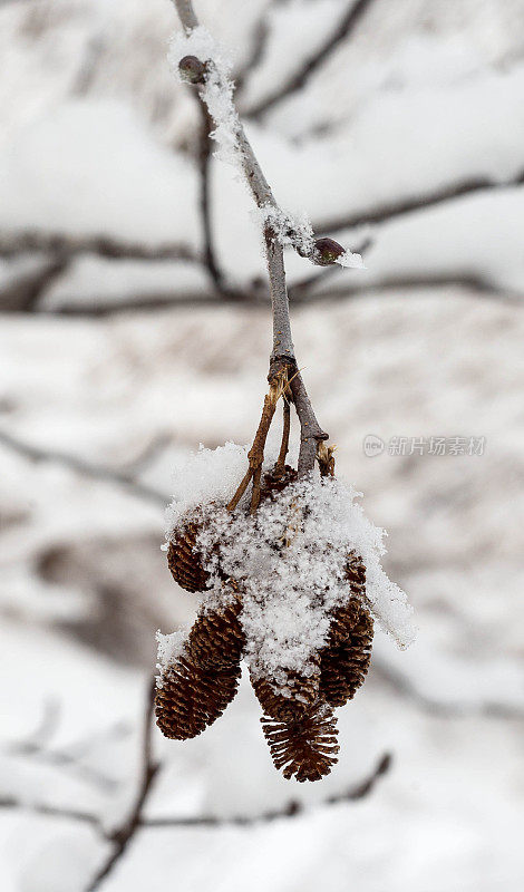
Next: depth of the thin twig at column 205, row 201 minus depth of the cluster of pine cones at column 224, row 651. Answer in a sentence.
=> The depth offset of the thin twig at column 205, row 201 relative to the cluster of pine cones at column 224, row 651 is 9.6 centimeters.
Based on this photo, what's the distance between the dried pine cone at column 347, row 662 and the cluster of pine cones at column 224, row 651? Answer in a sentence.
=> The dried pine cone at column 347, row 662 and the cluster of pine cones at column 224, row 651 are 1.6 centimeters apart.
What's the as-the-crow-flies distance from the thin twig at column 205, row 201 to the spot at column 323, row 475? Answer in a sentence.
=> As the crow flies, the thin twig at column 205, row 201 to the spot at column 323, row 475 is 10.8 centimeters.
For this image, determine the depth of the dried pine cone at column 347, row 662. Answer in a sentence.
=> The range from the camera to the dried pine cone at column 347, row 662 is 15.5 centimeters.
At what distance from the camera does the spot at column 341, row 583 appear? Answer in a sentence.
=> The camera sees the spot at column 341, row 583 at a depth of 15.6 centimeters.
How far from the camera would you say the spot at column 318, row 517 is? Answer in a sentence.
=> From the viewpoint of this photo, the spot at column 318, row 517 is 15.7 centimeters away.
